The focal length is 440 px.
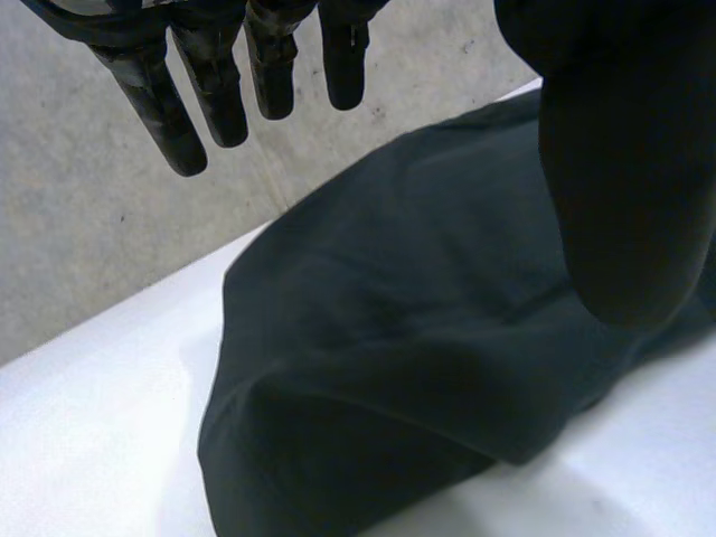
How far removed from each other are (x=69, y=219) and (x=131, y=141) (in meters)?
0.132

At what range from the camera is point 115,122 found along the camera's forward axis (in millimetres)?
573

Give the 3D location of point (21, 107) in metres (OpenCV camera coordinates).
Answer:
(-0.410, -0.200, 0.529)

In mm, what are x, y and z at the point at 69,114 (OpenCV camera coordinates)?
(-366, -200, 551)

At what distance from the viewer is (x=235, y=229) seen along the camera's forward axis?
67.2 cm

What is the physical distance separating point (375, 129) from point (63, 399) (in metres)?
0.569

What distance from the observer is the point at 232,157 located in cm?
64.5

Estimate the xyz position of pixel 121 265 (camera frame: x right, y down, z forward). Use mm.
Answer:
(-335, -9, 616)

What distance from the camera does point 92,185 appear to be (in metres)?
0.579

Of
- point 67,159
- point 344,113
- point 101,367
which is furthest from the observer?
point 344,113

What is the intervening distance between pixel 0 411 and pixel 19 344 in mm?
168

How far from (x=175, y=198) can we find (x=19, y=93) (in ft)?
0.687

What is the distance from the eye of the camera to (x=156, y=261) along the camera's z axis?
2.082 ft

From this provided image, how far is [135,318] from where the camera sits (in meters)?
0.537

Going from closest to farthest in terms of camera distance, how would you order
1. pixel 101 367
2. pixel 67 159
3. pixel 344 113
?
1. pixel 101 367
2. pixel 67 159
3. pixel 344 113

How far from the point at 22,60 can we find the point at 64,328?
340 millimetres

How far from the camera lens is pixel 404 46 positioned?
71.7cm

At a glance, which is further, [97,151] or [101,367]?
[97,151]

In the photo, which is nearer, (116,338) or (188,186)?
(116,338)

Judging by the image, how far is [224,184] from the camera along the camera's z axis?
649 millimetres

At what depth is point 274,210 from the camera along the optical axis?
690 millimetres

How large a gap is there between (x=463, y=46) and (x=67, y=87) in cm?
61.2

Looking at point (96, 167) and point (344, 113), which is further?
point (344, 113)
